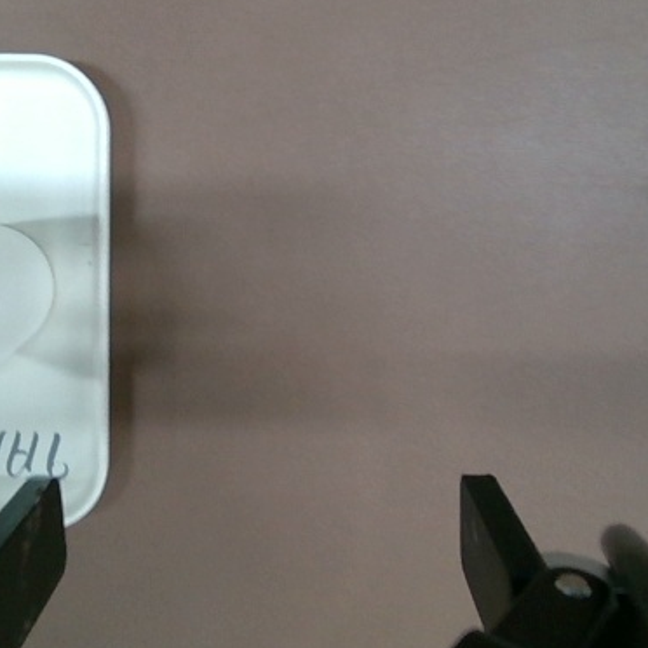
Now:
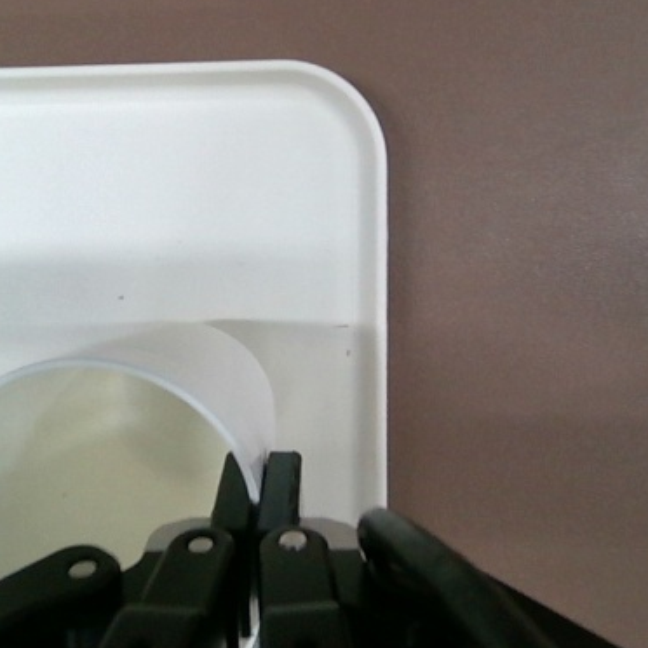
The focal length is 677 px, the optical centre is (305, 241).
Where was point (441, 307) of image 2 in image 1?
[153, 226]
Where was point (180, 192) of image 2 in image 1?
out of view
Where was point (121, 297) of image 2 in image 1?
out of view
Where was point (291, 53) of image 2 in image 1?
[50, 39]
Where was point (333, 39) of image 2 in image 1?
[80, 30]
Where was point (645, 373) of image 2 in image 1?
[290, 276]
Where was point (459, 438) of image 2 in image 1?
[163, 317]
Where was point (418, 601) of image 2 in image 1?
on the gripper
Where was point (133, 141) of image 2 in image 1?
out of view
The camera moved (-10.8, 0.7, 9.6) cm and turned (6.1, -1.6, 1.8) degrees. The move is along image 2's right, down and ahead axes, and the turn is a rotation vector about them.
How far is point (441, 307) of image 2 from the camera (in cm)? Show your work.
In image 1: (153, 226)
Lens distortion: small
With the camera's turn undone = (153, 226) rotated by (-6.1, 1.6, -1.8) degrees = (173, 303)
Shift in x = 173 - 441 = -268 px
Pixels from centre = 173 - 305 = -132 px
Depth = (focal length × move right - pixels from centre × move ahead) / shift = (677 × (-10.8) - (-132) × 9.6) / (-268) = (-7311.6 - (-1267.2)) / (-268) = -6044.4 / (-268) = 22.6 cm
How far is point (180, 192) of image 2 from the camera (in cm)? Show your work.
In image 1: out of view, so can't triangulate
Estimated depth ≈ 22.7 cm
